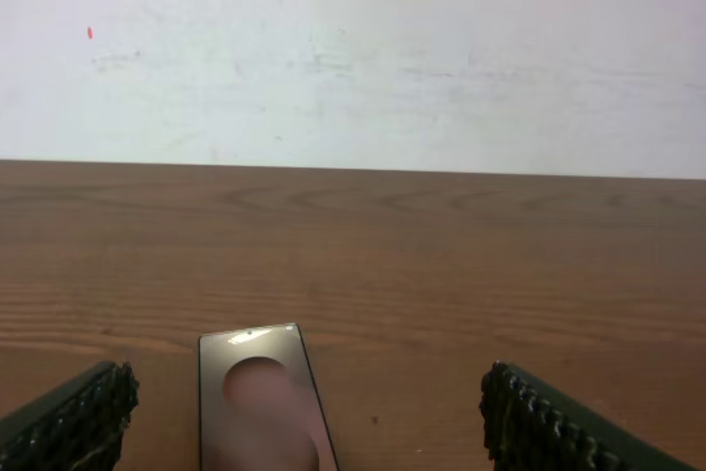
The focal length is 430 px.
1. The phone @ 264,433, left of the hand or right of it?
left
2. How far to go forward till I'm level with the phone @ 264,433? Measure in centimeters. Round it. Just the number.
11
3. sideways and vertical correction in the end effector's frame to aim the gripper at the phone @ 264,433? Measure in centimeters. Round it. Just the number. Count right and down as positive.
-3, 15
